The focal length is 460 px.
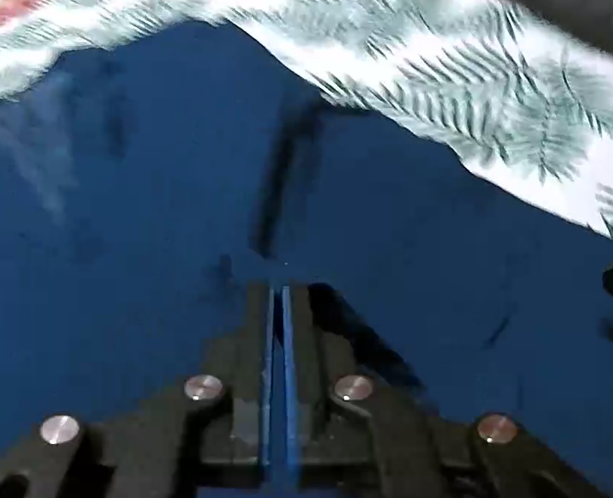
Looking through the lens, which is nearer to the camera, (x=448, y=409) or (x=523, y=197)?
(x=448, y=409)

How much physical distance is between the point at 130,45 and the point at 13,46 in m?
0.294

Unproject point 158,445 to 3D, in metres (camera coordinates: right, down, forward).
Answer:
(-0.023, 0.032, 0.067)

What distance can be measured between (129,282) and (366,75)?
255 millimetres

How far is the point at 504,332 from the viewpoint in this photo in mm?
204

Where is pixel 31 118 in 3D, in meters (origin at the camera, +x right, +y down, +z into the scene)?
(-0.278, -0.124, 0.393)

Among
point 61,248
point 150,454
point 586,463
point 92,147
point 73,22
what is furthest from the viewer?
point 73,22

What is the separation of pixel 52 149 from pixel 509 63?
0.412m

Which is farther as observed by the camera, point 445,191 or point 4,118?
point 4,118

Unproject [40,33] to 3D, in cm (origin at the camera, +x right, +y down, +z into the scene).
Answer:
(-40.1, -31.2, 55.3)

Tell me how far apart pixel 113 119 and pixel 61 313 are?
0.188 m

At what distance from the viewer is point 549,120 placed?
1.006 ft

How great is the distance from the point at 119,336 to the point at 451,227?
19.4 cm

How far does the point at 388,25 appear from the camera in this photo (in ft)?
1.354

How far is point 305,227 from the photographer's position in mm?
265

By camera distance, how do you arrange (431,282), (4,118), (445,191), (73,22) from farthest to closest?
1. (73,22)
2. (4,118)
3. (445,191)
4. (431,282)

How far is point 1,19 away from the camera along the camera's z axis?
67.8cm

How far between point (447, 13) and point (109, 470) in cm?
47.8

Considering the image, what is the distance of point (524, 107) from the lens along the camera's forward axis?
1.053 feet

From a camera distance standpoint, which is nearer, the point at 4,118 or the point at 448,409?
the point at 448,409

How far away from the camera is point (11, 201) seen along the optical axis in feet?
1.062

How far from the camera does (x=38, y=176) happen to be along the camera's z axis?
33.8 cm

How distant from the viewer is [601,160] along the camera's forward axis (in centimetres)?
27.0
